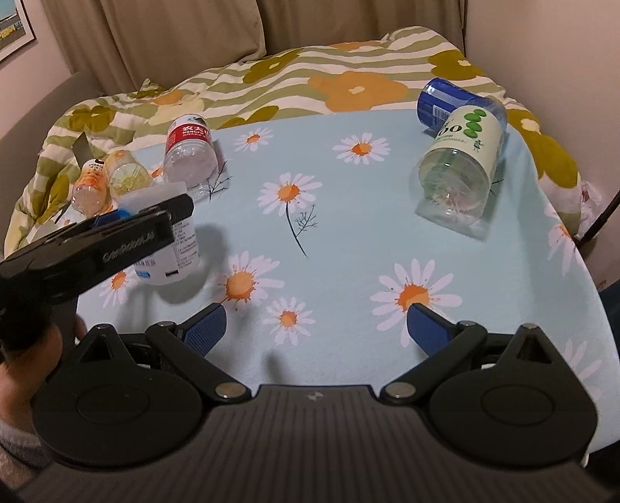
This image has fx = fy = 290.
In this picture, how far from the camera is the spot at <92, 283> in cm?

about 8.9 cm

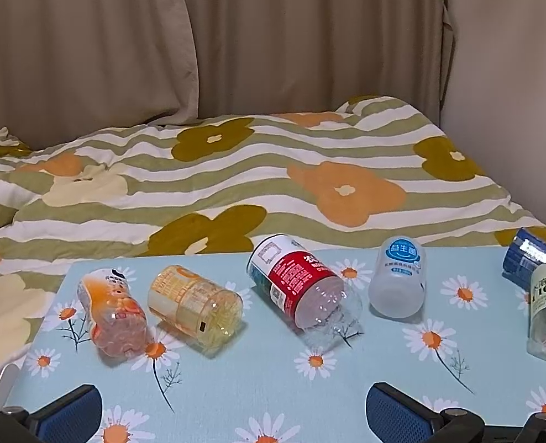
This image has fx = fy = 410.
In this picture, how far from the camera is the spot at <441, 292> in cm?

about 44.4 cm

